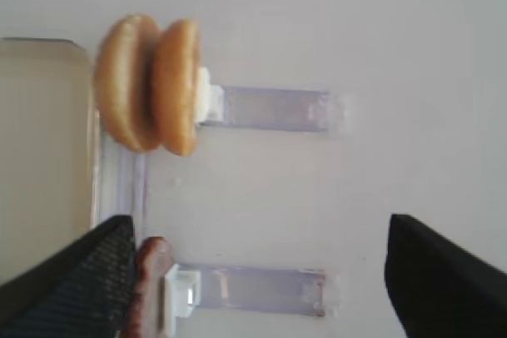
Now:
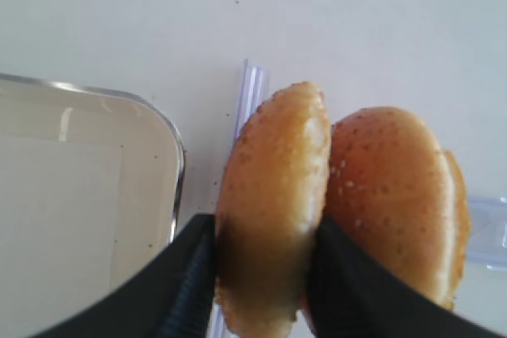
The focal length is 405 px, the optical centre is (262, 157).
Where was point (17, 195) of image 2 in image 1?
[18, 109]
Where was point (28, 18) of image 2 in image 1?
[21, 12]
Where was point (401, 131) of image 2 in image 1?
[180, 25]
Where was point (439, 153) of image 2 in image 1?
[193, 30]
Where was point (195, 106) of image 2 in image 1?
hidden
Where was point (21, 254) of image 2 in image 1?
[21, 144]
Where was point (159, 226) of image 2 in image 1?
[98, 123]
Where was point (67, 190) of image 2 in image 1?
[45, 105]
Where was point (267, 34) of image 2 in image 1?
[153, 6]
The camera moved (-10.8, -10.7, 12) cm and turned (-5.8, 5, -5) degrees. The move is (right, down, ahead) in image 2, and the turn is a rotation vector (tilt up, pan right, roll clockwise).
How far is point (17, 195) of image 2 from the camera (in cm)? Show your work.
Match in image 1: (18, 109)
Lens distortion: small
Without the rotation = (18, 109) rotated by (5.8, -5, 5) degrees = (-31, 38)
Shift in y = 38 - 195 = -157 px
Pixels from centre = 38 - 157 = -119 px
Depth = (focal length · move down - pixels from centre · move ahead) / shift = (405 · (-10.7) - (-119) · 12) / (-157) = (-4333.5 - (-1428)) / (-157) = -2905.5 / (-157) = 18.5 cm
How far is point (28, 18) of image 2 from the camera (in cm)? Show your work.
Match in image 1: (21, 12)
Lens distortion: small
Without the rotation = (21, 12) rotated by (5.8, -5, 5) degrees = (-26, -71)
Shift in y = -71 - 18 = -89 px
Pixels from centre = -71 - 157 = -228 px
Depth = (focal length · move down - pixels from centre · move ahead) / shift = (405 · (-10.7) - (-228) · 12) / (-89) = (-4333.5 - (-2736)) / (-89) = -1597.5 / (-89) = 17.9 cm
